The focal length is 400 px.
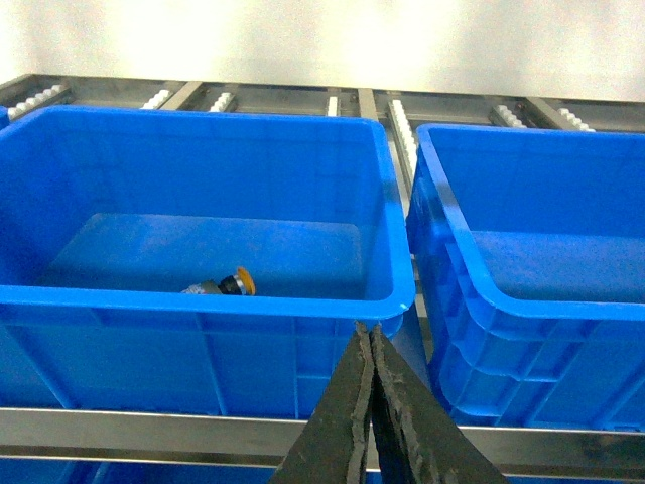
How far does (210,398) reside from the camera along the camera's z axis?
1.098 ft

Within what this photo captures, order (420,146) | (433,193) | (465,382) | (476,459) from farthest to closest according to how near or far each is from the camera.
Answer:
(420,146), (433,193), (465,382), (476,459)

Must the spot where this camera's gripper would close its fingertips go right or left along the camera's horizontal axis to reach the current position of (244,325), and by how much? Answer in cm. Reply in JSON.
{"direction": "left", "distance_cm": 6.6}

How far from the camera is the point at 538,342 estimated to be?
0.946 ft

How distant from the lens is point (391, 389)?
0.08 metres

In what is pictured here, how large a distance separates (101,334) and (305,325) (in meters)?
0.14

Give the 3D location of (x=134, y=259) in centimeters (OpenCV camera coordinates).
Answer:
(-25.6, 0.9, 52.9)

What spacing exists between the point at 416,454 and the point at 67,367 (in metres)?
0.33

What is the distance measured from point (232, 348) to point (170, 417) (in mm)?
114

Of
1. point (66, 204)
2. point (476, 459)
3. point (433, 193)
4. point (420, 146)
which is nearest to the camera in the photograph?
point (476, 459)

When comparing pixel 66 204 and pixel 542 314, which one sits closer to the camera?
pixel 542 314

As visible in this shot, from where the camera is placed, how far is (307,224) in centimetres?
59.2

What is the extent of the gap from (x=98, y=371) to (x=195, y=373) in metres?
0.08

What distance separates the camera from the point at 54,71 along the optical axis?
108.0cm

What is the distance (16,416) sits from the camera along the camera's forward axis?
0.35 meters

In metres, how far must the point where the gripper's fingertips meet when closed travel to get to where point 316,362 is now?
0.21

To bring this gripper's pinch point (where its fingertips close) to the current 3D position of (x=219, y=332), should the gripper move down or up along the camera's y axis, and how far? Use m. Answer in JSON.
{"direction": "down", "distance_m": 0.032}

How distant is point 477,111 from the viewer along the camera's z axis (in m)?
1.11

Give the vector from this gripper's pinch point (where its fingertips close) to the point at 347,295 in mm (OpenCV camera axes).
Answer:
(12, 30, 391)

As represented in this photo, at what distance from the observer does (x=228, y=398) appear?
0.33 meters

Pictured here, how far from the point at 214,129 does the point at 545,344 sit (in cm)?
43.4

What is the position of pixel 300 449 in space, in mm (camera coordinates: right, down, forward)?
(-5, 31, 64)

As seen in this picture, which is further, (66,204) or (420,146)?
(66,204)

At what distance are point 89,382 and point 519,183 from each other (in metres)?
0.55

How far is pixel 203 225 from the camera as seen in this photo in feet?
1.91

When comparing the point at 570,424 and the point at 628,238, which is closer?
the point at 570,424

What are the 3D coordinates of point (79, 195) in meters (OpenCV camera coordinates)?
(-0.350, -0.080, 0.562)
